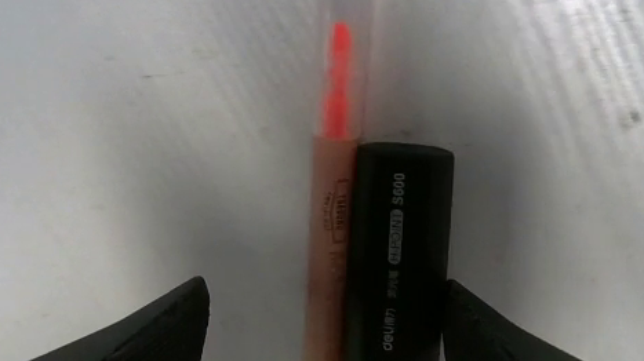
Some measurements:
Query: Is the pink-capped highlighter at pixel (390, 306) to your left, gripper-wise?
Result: no
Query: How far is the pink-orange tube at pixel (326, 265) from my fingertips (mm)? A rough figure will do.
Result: 8 millimeters
